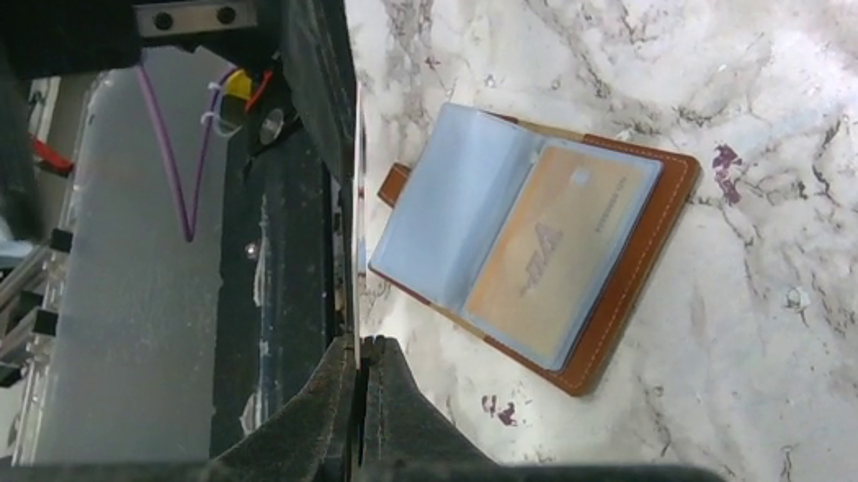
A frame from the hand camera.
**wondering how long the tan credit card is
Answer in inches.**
Looks like 3.7 inches.

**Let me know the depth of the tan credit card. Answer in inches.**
10.8 inches from the camera.

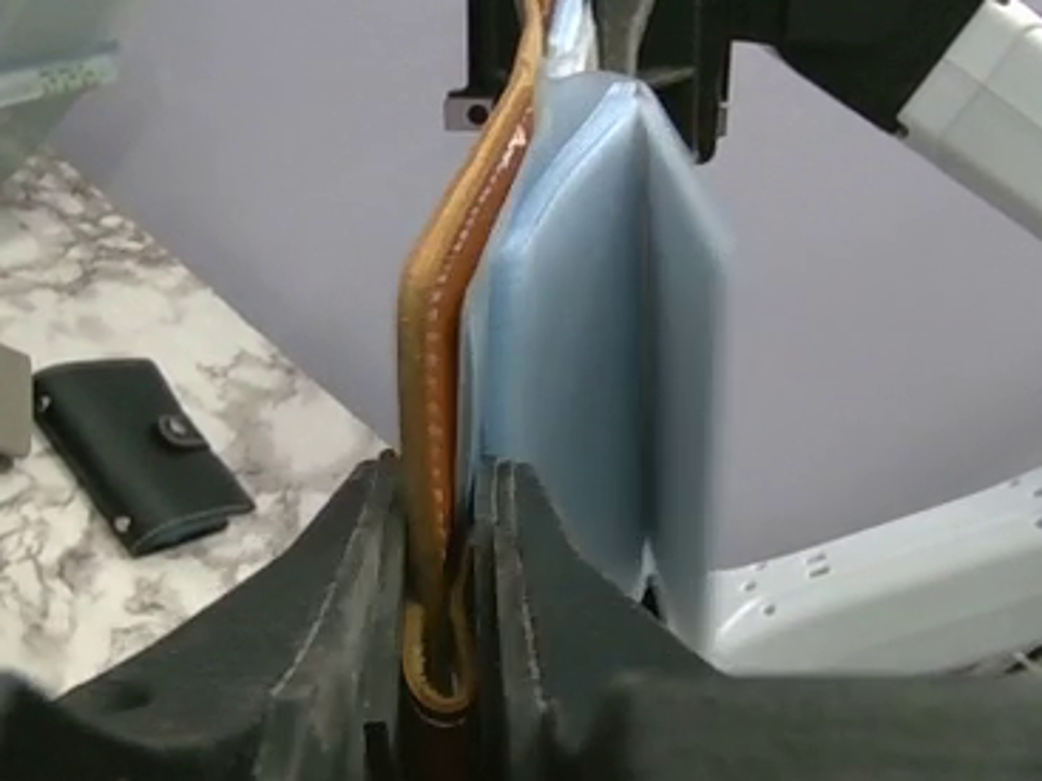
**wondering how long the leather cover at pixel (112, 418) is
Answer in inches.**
Looks like 4.2 inches.

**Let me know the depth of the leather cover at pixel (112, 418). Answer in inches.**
21.4 inches from the camera.

